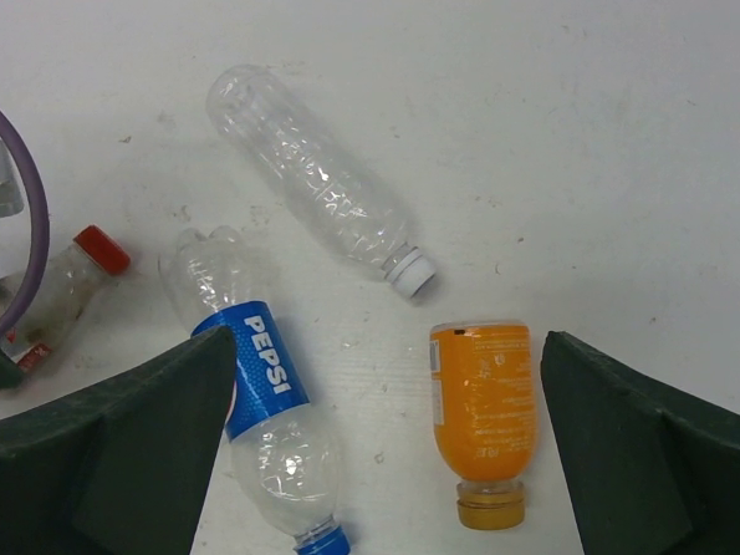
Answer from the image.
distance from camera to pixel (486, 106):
0.43 m
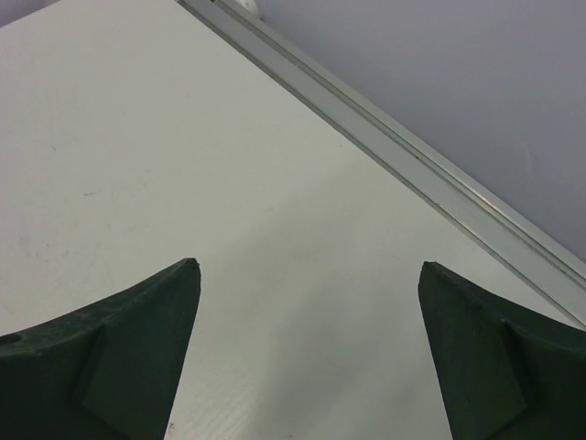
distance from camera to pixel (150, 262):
0.28 m
